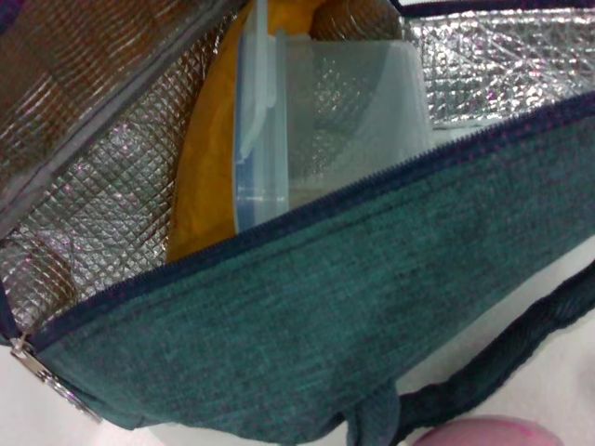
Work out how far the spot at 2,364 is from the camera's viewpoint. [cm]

Estimated at 34.4 centimetres.

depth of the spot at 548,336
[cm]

The camera is 26.8 centimetres from the spot at 548,336.

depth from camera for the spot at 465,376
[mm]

Around 263 millimetres.

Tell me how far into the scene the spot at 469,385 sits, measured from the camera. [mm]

Somewhere near 261 millimetres.

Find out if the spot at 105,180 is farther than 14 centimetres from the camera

yep

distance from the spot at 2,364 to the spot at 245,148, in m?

About 0.264 metres.

